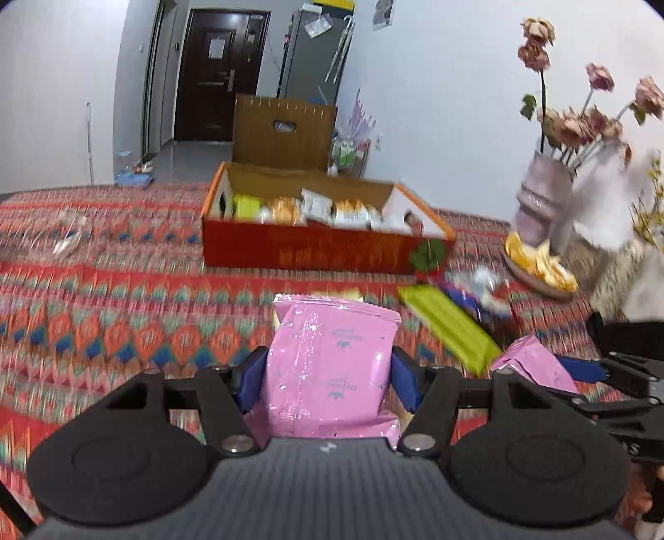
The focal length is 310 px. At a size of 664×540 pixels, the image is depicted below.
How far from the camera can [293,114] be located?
3.466 feet

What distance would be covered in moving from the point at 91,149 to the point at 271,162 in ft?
6.708

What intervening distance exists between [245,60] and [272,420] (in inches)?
185.89

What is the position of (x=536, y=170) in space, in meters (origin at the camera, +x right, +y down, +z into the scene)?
(0.494, -0.252, 0.590)

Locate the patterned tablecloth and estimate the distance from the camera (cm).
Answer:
(125, 312), 25.6 cm

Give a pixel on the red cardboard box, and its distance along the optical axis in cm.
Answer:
[316,249], 35.7 cm

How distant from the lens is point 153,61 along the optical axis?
2.395 metres

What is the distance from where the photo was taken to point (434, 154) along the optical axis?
1.268 metres

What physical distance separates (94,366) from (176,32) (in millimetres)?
4509

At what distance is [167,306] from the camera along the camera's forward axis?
278 mm

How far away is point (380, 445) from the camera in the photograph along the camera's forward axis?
0.059 meters

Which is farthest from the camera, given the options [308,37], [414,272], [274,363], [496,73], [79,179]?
[308,37]

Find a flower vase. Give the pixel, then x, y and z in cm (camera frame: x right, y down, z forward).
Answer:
[544,208], at (50.6, -16.0, 59.3)

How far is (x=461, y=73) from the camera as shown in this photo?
1.018 metres

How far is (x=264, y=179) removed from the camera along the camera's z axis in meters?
0.510

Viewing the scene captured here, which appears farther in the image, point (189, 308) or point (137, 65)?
point (137, 65)

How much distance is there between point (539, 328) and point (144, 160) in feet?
12.267

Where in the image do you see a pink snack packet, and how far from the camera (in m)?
(332, 357), 0.133 m

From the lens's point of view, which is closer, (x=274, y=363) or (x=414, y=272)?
(x=274, y=363)

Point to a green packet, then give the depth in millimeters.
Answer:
[448, 324], 311 millimeters

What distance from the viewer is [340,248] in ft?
1.189

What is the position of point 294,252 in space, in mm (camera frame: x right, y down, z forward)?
(-41, -27, 353)
